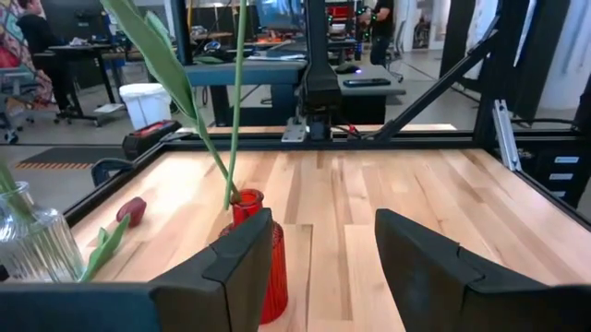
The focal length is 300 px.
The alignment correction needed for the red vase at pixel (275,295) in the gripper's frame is 1 inch left and 6 inches down.
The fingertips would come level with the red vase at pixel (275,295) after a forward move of 5 inches.
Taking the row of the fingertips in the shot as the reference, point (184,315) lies below it.
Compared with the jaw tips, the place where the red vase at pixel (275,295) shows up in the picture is lower.
